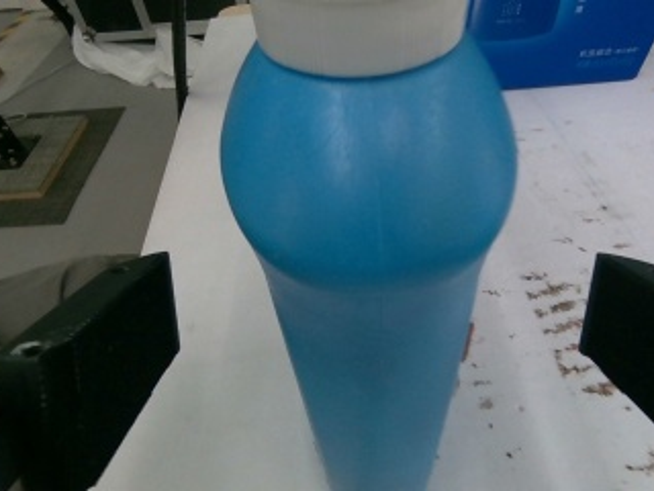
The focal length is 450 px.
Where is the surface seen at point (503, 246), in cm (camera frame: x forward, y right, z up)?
(26.1, 10.5, -0.1)

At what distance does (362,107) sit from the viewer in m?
0.060

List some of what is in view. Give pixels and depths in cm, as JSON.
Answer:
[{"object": "bottle", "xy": [375, 254], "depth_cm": 6.4}]

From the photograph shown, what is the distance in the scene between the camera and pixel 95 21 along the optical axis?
1.840 meters

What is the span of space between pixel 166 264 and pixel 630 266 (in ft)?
0.301

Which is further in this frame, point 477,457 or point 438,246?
point 477,457

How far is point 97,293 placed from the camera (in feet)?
0.245

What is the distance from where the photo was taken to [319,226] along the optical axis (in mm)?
64

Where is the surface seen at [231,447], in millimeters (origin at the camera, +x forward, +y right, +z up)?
(199, -42, -90)

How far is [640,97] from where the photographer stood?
1.152 ft

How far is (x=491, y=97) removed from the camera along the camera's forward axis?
0.226ft

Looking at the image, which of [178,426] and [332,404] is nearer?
[332,404]

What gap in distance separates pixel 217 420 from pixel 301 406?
3.9 cm

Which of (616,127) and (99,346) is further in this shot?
(616,127)

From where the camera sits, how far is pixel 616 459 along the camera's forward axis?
18.1 centimetres

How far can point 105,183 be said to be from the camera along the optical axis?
139.7cm

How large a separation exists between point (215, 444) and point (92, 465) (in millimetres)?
145
